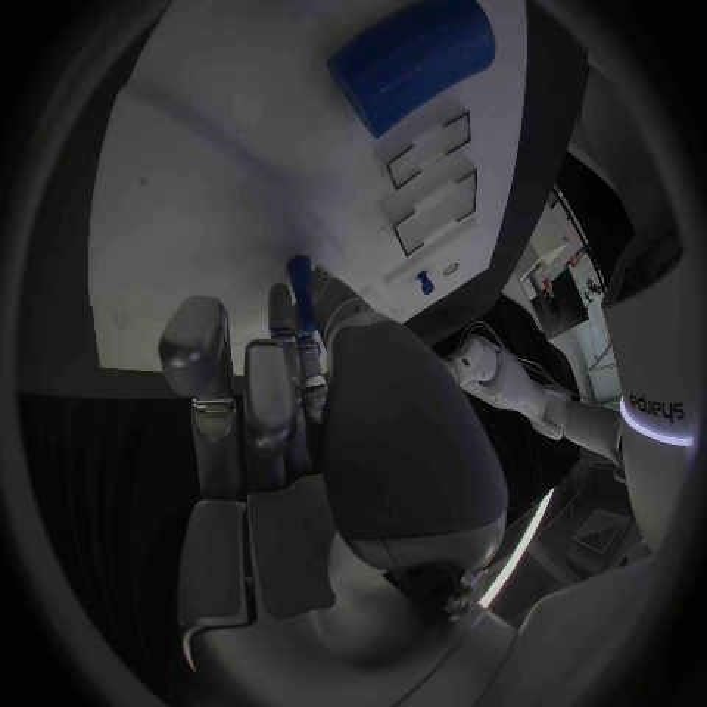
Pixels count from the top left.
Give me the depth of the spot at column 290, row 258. 11.9 centimetres
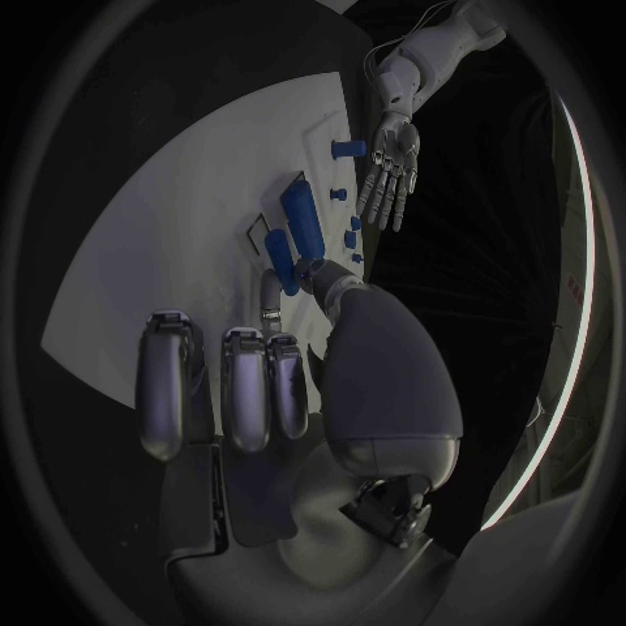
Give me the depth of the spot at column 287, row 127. 13.2 centimetres
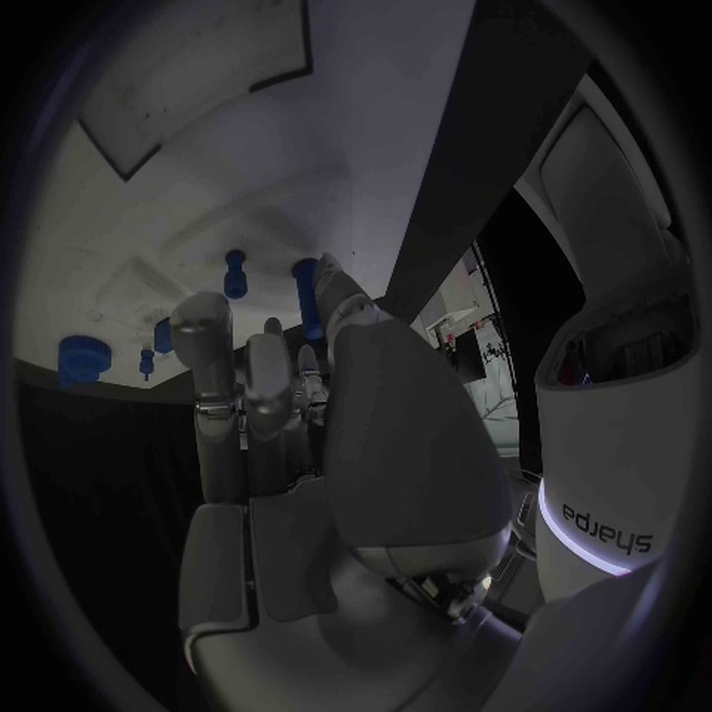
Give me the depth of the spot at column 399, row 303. 29.8 centimetres
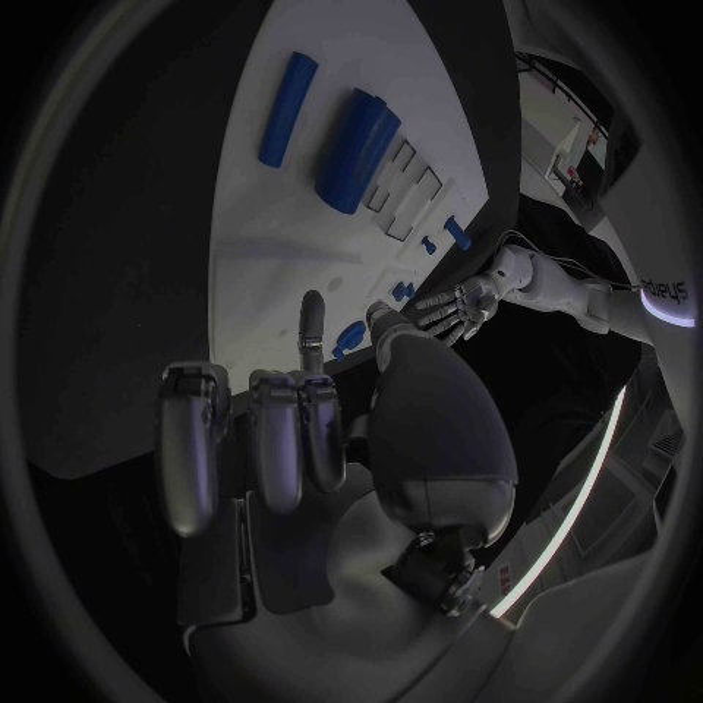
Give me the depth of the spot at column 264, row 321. 18.1 centimetres
